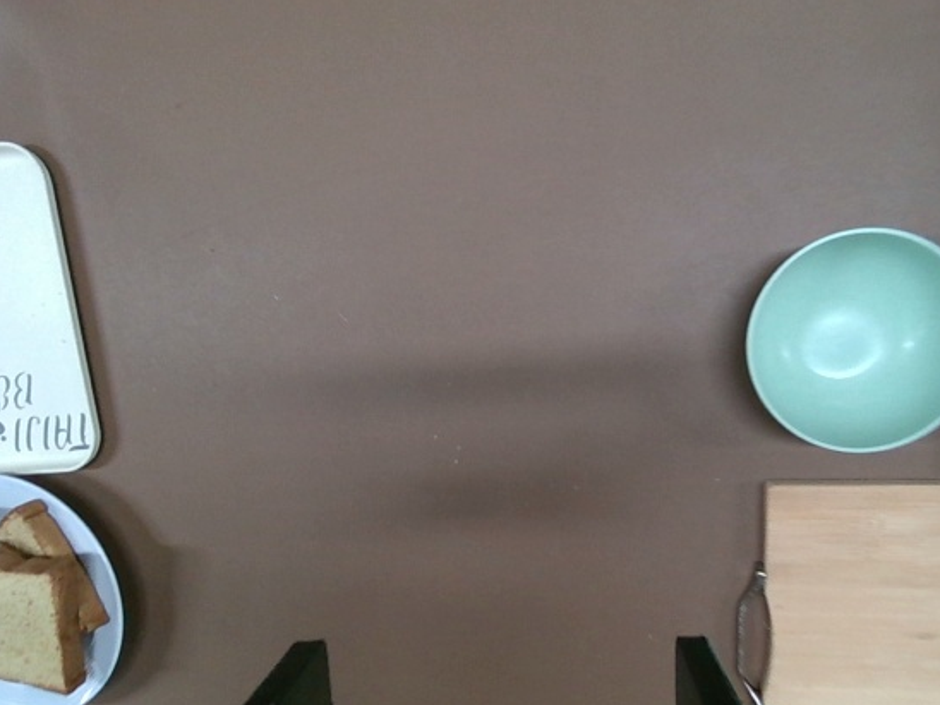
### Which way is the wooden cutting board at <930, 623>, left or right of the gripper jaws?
right

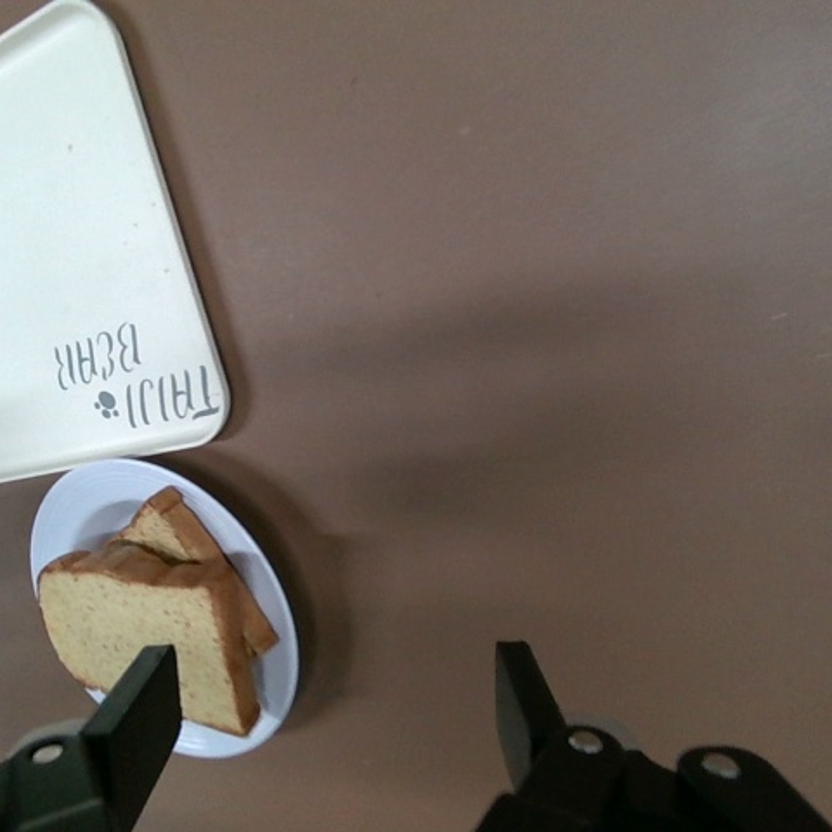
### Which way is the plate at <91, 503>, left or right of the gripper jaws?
left

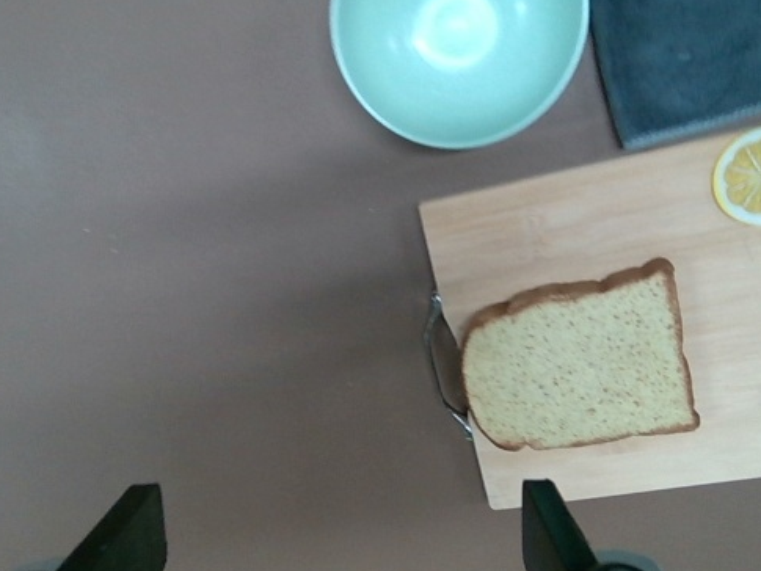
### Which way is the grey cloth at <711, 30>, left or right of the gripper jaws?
right

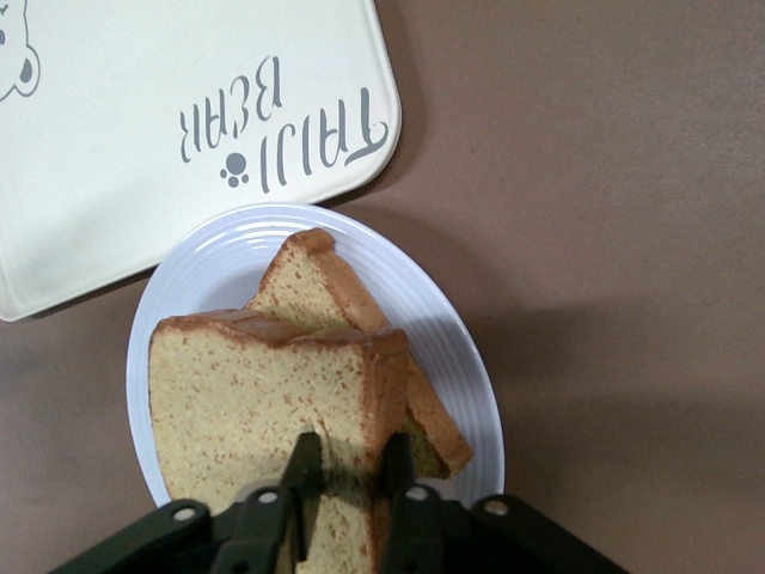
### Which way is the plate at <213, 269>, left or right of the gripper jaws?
left

